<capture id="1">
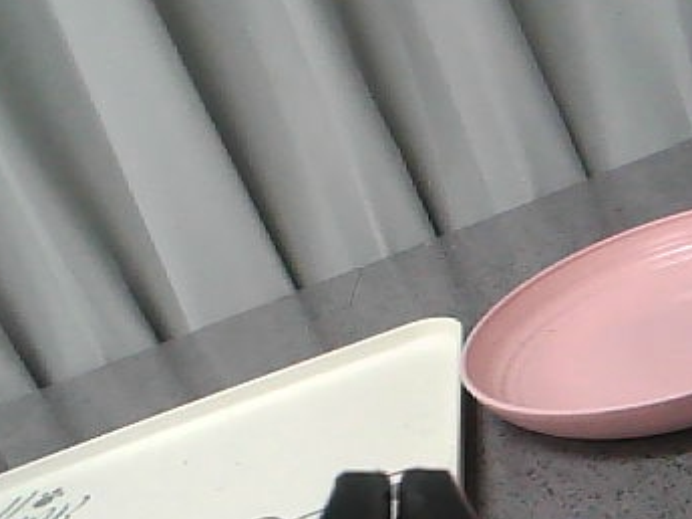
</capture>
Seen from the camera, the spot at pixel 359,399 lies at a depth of fifty-four centimetres.
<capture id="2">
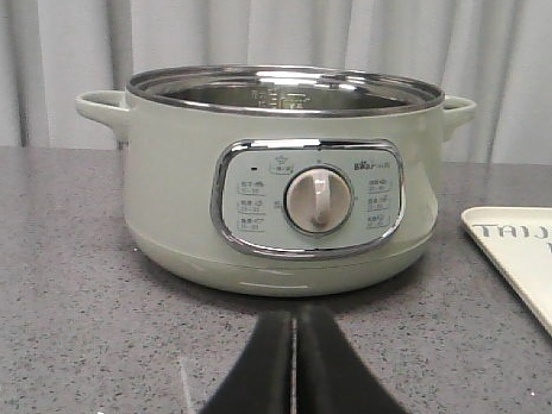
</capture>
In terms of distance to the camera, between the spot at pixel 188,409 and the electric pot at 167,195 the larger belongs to the electric pot at 167,195.
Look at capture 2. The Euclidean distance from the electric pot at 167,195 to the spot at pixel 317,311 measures twenty-eight centimetres.
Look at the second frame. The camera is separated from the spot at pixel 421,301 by forty-one centimetres.
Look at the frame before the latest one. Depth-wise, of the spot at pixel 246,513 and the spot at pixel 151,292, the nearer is the spot at pixel 246,513.
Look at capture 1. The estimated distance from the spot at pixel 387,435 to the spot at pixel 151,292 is forty-three centimetres.
